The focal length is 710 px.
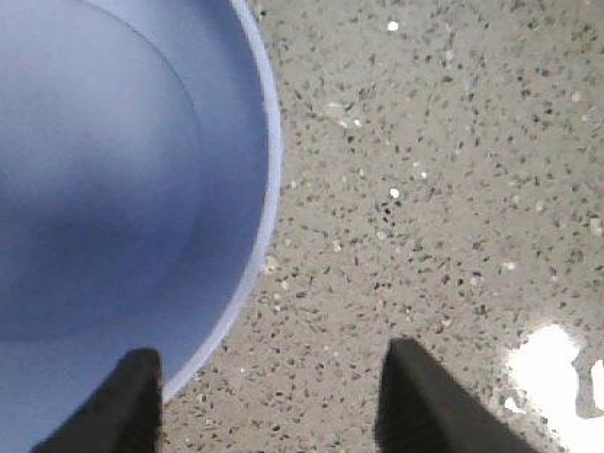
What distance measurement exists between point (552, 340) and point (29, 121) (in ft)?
0.607

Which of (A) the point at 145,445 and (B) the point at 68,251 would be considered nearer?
(A) the point at 145,445

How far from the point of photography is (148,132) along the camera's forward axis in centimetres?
22.3

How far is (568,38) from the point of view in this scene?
0.242 metres

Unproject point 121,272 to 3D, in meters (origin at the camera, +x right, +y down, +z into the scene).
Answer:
(-0.057, 0.014, 0.222)

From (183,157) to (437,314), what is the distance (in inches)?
3.89

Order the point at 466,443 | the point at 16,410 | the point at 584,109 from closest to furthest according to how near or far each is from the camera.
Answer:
1. the point at 466,443
2. the point at 16,410
3. the point at 584,109

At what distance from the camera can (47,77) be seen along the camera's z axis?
22.1 centimetres

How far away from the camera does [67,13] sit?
0.715ft

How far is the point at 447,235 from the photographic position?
240 millimetres

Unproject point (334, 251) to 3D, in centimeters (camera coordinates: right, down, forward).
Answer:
(1.1, 0.8, 23.8)

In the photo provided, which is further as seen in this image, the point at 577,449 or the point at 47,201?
the point at 577,449

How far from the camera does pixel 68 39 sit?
220 millimetres

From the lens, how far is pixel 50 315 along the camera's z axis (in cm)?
21.9

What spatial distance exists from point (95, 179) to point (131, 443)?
14.8 centimetres

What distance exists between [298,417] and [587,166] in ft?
0.420

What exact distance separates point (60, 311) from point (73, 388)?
0.040 metres

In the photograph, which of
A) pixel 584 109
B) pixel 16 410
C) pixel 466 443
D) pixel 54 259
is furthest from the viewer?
pixel 584 109

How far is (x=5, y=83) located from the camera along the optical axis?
221 millimetres

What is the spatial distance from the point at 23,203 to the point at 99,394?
0.466 ft

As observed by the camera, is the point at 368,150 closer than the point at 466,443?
No

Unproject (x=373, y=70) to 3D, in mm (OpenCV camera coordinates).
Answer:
(24, -53, 238)

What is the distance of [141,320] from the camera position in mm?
207
